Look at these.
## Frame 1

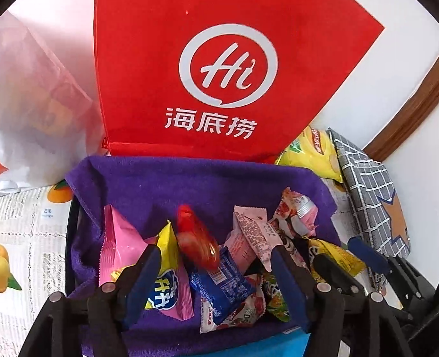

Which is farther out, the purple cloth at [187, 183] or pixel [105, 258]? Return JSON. {"value": "purple cloth at [187, 183]"}
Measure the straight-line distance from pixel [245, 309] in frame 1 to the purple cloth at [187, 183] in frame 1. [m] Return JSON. {"value_m": 0.164}
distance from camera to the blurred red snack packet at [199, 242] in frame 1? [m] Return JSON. {"value_m": 0.159}
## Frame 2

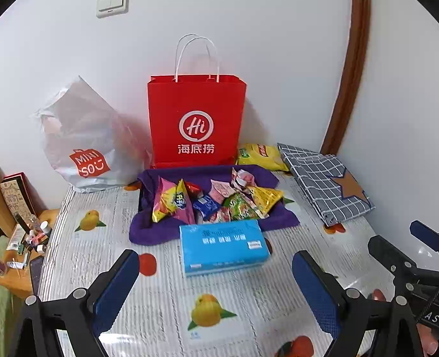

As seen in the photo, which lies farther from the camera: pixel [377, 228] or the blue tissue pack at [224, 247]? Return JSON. {"value": "pixel [377, 228]"}
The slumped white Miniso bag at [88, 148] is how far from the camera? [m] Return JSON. {"value_m": 0.376}
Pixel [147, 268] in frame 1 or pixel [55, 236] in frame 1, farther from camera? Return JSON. {"value": "pixel [55, 236] in frame 1"}
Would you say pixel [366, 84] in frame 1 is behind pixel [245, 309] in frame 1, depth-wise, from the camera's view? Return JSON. {"value": true}
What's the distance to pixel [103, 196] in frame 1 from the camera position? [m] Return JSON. {"value_m": 0.202}
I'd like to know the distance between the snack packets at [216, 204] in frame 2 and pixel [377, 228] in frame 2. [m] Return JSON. {"value_m": 0.584}
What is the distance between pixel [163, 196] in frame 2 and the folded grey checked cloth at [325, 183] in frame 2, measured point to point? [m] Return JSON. {"value_m": 0.501}
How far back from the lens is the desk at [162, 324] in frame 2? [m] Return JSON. {"value_m": 0.251}
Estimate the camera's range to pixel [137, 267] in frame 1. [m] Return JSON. {"value_m": 0.085}
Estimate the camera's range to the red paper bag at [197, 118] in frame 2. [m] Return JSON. {"value_m": 0.464}
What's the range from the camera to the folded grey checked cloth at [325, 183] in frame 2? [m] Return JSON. {"value_m": 0.583}
